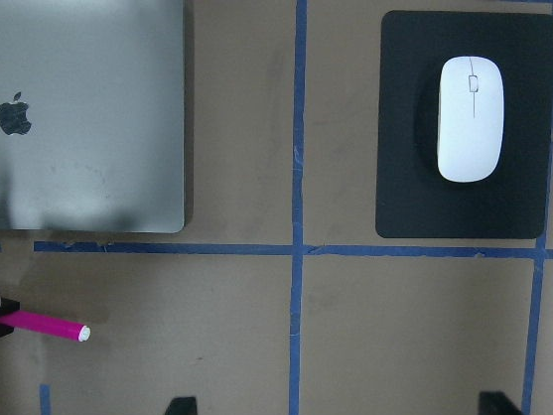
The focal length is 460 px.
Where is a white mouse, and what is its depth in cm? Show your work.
Position in the image: (472, 88)
Edges: (468, 182), (473, 57)
Span in pixels = sqrt((473 - 468)**2 + (182 - 57)**2) = 125 px
True span ~ 11.0 cm
Distance from the camera = focal length * true span / span in pixels = 460 * 11.0 / 125 = 40.5 cm
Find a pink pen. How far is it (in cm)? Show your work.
Position in the image: (24, 320)
Edges: (3, 315), (89, 334)
Span in pixels = sqrt((89 - 3)**2 + (334 - 315)**2) = 88 px
True span ~ 7.8 cm
Distance from the camera = focal length * true span / span in pixels = 460 * 7.8 / 88 = 40.8 cm
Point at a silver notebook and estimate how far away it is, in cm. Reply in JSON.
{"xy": [83, 76], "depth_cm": 41.2}
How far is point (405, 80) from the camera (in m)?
0.427
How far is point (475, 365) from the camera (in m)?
0.465
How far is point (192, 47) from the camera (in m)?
0.418
